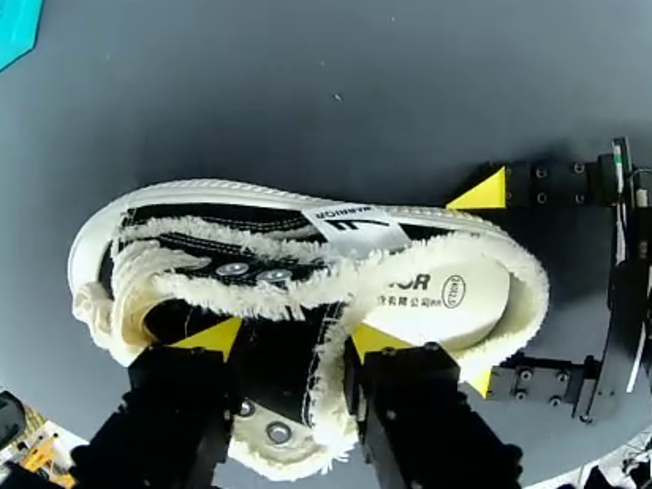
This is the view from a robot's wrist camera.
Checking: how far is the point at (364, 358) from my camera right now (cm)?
9.3 centimeters
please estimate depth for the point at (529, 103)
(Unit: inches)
6.1 inches
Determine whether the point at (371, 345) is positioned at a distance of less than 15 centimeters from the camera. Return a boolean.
true
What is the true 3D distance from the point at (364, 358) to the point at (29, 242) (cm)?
32.2 centimeters
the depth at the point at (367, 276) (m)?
0.107 meters
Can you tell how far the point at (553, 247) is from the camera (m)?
0.172 meters
